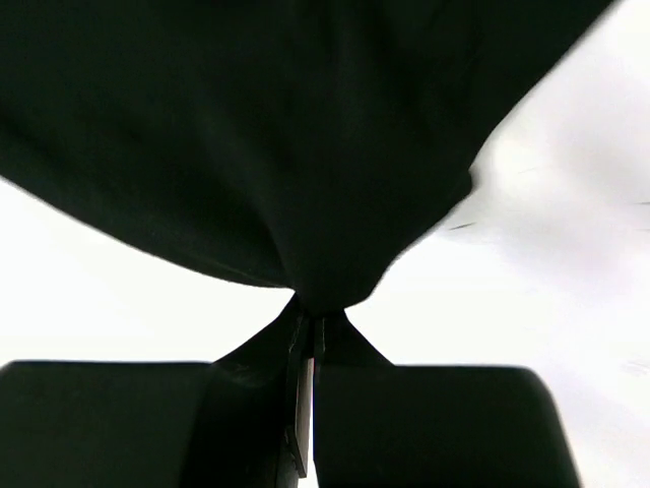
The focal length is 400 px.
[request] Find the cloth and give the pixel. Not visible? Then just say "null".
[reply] x=284, y=141
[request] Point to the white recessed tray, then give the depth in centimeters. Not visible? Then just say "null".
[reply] null
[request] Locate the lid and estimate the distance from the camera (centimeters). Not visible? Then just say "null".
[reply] null
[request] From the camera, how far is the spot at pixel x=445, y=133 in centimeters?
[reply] 16.5 cm
